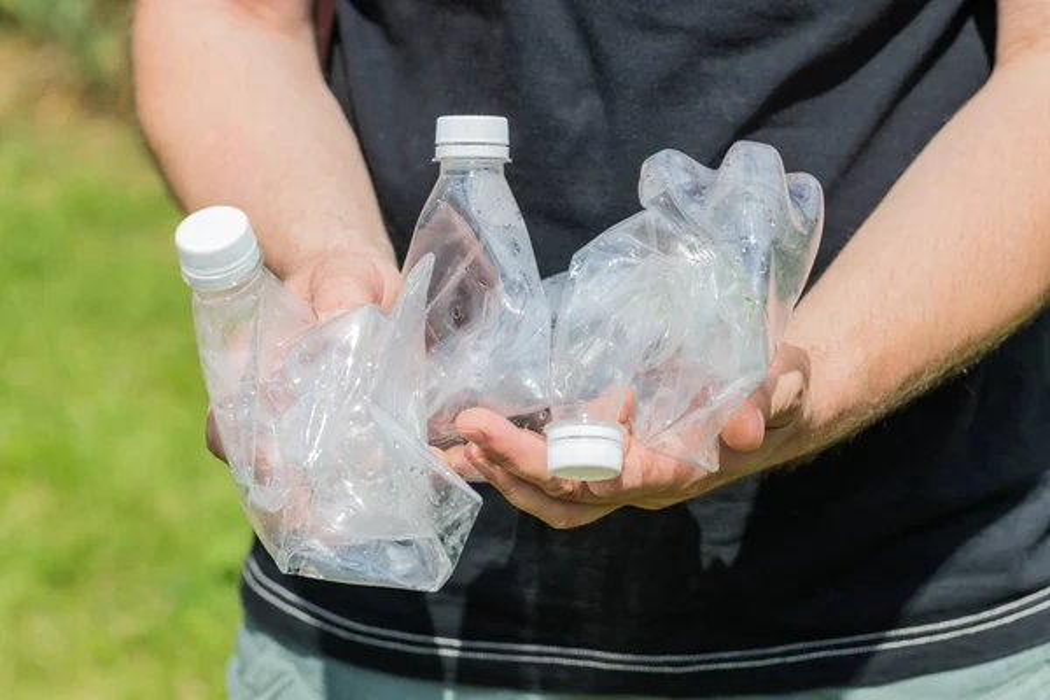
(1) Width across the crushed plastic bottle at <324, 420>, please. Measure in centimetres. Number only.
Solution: 9.1
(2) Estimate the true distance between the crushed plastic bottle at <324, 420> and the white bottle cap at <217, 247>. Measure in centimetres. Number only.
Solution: 8.4
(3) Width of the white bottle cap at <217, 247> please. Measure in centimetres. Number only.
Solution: 3.3
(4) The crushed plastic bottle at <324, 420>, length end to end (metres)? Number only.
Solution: 0.181
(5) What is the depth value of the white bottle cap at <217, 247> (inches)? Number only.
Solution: 38.3
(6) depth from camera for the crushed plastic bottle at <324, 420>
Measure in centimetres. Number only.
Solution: 99.0
